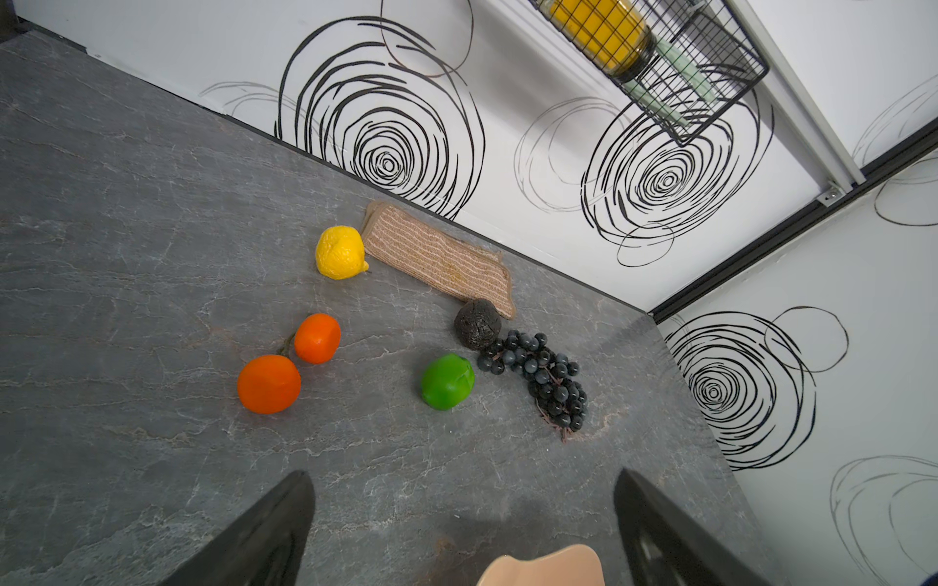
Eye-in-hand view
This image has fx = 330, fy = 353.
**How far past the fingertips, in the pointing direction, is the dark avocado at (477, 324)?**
~27.7 centimetres

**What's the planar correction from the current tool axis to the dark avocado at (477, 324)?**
1.7 centimetres right, then 11.5 centimetres down

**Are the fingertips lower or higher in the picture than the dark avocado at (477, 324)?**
lower

